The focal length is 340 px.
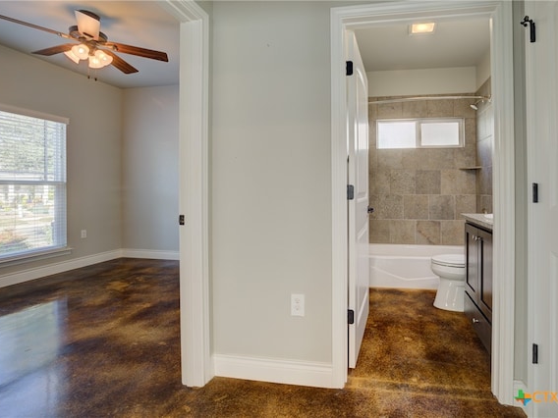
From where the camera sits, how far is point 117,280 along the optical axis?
4013 millimetres

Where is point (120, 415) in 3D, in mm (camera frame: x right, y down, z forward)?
(-735, 958, 1567)

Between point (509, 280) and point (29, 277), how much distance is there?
4751mm

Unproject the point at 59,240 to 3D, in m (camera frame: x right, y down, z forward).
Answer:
(-2.85, 0.42, 4.41)

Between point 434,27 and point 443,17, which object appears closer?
point 443,17

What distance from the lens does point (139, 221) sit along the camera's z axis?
530cm

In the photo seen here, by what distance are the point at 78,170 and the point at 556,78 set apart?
201 inches

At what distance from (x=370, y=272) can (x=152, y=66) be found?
3.67 m

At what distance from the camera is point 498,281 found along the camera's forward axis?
1.63 m

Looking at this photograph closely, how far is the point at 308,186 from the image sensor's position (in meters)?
1.80

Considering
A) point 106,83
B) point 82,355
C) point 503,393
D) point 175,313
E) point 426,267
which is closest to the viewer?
point 503,393

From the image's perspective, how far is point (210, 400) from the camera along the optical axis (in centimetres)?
167

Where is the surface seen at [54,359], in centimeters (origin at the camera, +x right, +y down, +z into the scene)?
(-140, 94, 211)

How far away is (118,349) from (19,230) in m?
2.66

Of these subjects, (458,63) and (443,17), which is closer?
(443,17)

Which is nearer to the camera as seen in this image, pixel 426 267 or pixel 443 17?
pixel 443 17

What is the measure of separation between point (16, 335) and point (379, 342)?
2616 millimetres

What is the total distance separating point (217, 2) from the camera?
1884 mm

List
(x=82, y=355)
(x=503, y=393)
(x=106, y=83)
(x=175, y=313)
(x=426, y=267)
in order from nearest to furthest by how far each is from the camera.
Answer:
(x=503, y=393) < (x=82, y=355) < (x=175, y=313) < (x=426, y=267) < (x=106, y=83)

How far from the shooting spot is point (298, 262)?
1.83m

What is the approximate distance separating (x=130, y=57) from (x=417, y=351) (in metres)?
4.26

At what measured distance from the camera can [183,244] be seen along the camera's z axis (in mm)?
1820

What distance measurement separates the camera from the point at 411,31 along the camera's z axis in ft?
10.2
